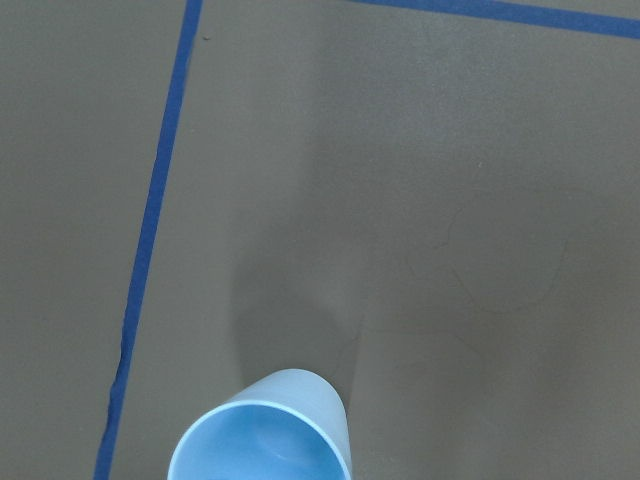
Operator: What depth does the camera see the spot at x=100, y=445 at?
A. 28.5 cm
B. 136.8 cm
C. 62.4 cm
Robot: A. 28.5 cm
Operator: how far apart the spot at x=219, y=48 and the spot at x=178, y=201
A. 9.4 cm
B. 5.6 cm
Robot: A. 9.4 cm
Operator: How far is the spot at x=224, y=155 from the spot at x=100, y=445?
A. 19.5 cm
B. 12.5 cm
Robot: A. 19.5 cm
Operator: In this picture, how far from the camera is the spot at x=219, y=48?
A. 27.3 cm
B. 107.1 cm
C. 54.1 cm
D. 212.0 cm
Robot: A. 27.3 cm
